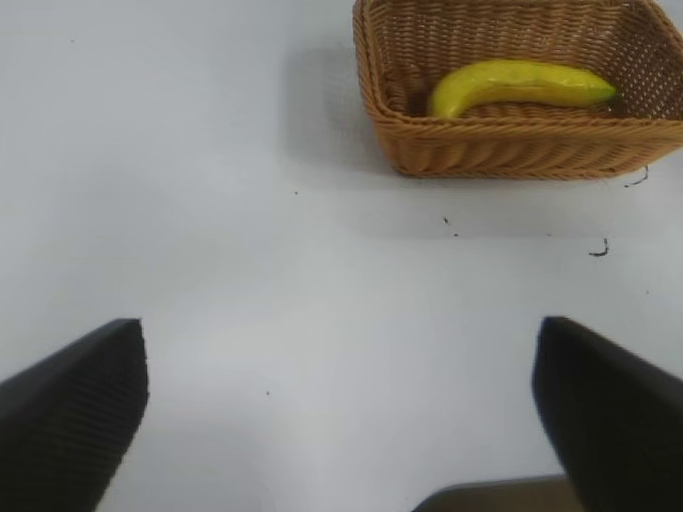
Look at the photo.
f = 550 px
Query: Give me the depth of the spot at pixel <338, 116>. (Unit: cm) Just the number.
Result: 47.1
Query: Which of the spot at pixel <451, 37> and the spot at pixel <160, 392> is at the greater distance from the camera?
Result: spot at pixel <451, 37>
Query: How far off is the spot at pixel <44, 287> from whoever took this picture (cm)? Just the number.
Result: 35.7
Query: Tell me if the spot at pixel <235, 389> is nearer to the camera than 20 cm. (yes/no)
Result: no
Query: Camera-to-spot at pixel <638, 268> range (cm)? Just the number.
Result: 39.5
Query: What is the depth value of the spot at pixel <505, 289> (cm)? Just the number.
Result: 37.6
